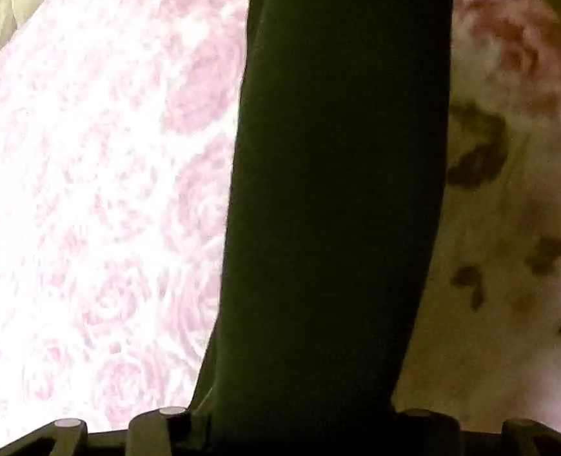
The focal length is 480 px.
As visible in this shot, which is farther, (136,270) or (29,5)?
(29,5)

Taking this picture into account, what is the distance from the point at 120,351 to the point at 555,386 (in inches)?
15.12

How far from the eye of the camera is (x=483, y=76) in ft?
1.054

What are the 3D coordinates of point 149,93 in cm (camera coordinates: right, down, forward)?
(-15.4, -16.1, 53.2)

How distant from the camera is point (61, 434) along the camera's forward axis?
0.083m

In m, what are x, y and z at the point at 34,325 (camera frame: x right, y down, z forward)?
(-0.318, 0.116, 0.543)

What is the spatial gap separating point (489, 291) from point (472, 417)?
8.1cm

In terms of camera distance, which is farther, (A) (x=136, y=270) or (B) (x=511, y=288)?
(A) (x=136, y=270)

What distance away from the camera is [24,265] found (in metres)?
0.592

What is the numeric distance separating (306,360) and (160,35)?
569mm

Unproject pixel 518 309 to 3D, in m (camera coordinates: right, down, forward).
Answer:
(0.148, 0.048, 0.266)

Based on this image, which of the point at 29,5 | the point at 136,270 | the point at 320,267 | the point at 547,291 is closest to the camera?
the point at 320,267

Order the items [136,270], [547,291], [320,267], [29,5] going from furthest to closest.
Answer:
[29,5]
[136,270]
[547,291]
[320,267]

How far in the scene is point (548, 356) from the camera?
247 mm

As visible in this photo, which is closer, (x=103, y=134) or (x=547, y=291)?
(x=547, y=291)

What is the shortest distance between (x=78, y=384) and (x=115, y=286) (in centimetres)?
11.8

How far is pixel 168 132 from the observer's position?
19.31 inches

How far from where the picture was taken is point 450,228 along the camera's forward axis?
11.96 inches

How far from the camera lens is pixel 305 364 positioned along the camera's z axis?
80mm

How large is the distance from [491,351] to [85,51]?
68.3cm

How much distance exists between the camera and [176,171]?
1.530 ft

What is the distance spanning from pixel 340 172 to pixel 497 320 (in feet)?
0.773

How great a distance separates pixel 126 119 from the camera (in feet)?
1.781
